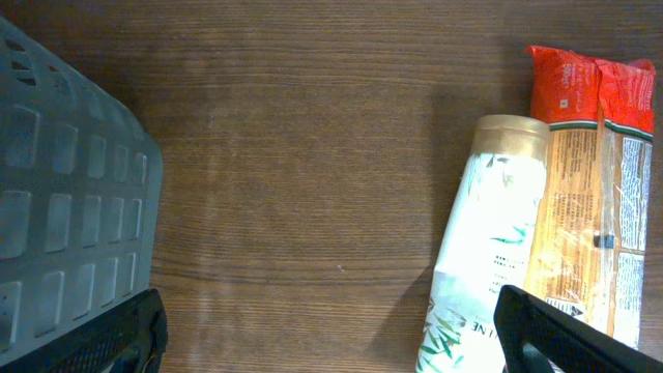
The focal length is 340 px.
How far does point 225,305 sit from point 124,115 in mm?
158

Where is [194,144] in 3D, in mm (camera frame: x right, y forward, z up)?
(-116, 281, 36)

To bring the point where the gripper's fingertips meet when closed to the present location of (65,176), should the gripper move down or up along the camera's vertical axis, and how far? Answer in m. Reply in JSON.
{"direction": "up", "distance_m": 0.039}

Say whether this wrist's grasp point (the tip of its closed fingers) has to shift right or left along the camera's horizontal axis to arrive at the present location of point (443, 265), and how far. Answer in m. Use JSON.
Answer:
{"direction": "right", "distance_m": 0.083}

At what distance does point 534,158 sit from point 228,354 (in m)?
0.27

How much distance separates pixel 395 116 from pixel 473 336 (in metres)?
0.17

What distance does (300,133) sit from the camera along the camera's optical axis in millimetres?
278

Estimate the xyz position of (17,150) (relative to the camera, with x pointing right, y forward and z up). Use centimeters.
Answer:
(-12.4, 13.0, 1.4)

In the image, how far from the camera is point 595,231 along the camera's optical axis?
219mm

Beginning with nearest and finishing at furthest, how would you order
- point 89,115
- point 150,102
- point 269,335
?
point 89,115, point 269,335, point 150,102

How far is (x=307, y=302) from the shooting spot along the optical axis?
0.27m

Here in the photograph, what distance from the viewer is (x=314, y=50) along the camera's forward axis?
0.28 metres

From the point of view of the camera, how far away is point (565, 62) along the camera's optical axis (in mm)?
237

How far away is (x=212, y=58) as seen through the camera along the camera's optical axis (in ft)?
0.94

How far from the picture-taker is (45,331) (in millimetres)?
153

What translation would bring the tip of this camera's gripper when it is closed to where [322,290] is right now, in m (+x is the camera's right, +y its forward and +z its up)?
(-0.007, 0.170, -0.048)

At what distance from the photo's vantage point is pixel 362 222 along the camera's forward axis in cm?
26.9

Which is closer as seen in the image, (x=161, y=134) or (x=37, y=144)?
(x=37, y=144)

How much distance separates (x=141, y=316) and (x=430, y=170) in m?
0.23

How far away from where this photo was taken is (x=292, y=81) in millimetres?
282

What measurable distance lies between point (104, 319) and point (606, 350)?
103mm

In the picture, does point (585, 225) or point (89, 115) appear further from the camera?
point (585, 225)

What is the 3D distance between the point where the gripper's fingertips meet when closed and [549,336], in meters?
0.05

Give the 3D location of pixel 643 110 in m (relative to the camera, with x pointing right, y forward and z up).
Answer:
(0.216, 0.231, 0.054)

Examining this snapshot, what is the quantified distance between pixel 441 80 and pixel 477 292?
0.17 metres

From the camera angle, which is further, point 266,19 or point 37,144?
point 266,19

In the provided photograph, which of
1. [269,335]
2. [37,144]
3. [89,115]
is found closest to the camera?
[37,144]
